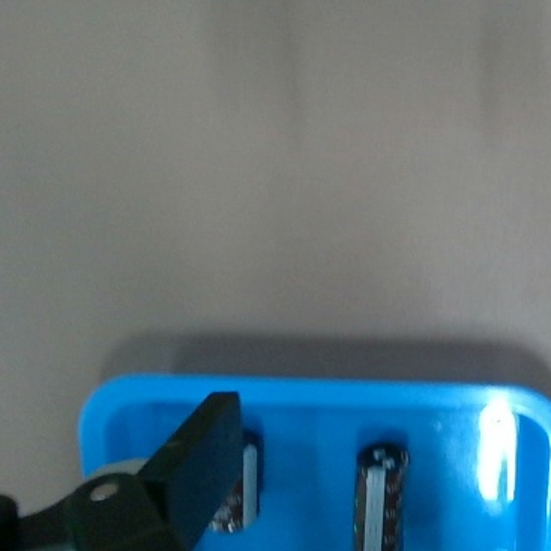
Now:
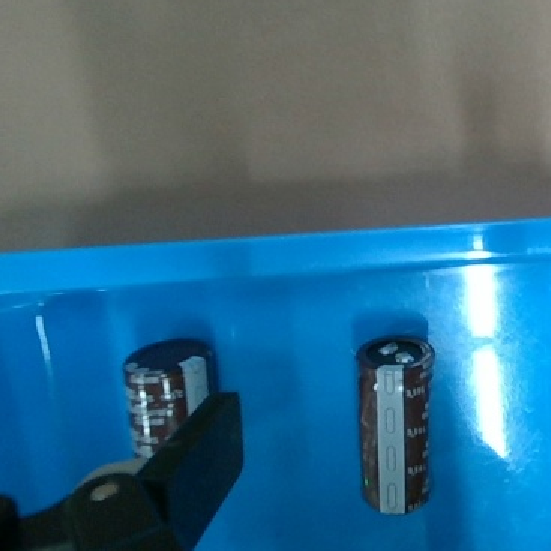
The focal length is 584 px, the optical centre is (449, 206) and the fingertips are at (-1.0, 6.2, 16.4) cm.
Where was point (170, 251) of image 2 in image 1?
[241, 382]
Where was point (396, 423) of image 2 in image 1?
[378, 506]
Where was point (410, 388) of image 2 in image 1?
[389, 485]
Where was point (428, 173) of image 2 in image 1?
[423, 341]
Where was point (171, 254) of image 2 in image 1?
[242, 384]
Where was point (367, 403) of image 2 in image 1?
[360, 490]
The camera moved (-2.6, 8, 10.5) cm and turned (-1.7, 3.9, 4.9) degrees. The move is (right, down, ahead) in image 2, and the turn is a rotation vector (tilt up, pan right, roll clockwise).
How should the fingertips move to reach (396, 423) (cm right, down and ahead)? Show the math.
Match in image 1: (378, 506)
Lens distortion: too large to triangulate
Estimated depth ≈ 21.0 cm
Right of the camera = (x − centre x) × depth ÷ focal length = (396 − 449) × 21.0 ÷ 584 = -1.9 cm
Down from the camera = (y − centre y) × depth ÷ focal length = (423 − 206) × 21.0 ÷ 584 = 7.8 cm
From the fingertips = (right, down, depth) − fingertips = (-1.9, 7.8, 21.0) − (-1.0, 6.2, 16.4) = (-0.9, 1.6, 4.6) cm
Between the fingers? no
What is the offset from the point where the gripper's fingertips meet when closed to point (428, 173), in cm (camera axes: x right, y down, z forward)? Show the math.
Match in image 1: (423, 341)
Lens distortion: small
Without the rotation = (423, 341) rotated by (1.7, -3.9, -4.9) degrees = (394, 327)
Shift in y = 327 − 173 = 154 px
Pixels from centre = 327 − 206 = 121 px
Depth = (focal length × move down − pixels from centre × move ahead) ÷ shift = (584 × 8 − 121 × 10.5) ÷ 154 = (4672 − 1270.5) ÷ 154 = 3401.5 ÷ 154 = 22.1 cm
Right of the camera = (x − centre x) × depth ÷ focal length = (428 − 449) × 22.1 ÷ 584 = -0.8 cm
Down from the camera = (y − centre y) × depth ÷ focal length = (173 − 206) × 22.1 ÷ 584 = -1.2 cm
From the fingertips = (right, down, depth) − fingertips = (-0.8, -1.2, 22.1) − (-1.0, 6.2, 16.4) = (0.2, -7.4, 5.7) cm
Between the fingers? no
